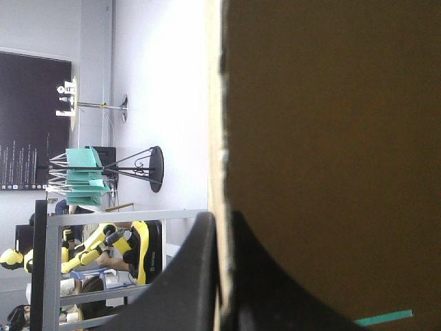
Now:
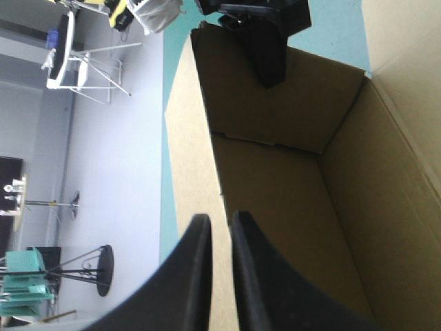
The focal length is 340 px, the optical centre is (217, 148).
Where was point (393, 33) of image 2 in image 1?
out of view
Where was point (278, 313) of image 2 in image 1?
on the gripper
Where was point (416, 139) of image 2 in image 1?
out of view
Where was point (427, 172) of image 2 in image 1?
out of view
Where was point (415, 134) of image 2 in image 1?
out of view
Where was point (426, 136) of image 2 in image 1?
out of view
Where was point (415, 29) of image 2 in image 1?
out of view
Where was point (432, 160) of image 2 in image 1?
out of view
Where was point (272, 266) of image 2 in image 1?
on the gripper
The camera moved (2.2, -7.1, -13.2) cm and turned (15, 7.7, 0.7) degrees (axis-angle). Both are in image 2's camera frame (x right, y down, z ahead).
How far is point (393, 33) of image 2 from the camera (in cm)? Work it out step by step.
In image 1: out of view, so can't triangulate
Estimated depth ≈ 33.0 cm
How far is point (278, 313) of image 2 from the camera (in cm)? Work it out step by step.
In image 1: it moves with the camera, so can't triangulate
Estimated depth ≈ 6.2 cm
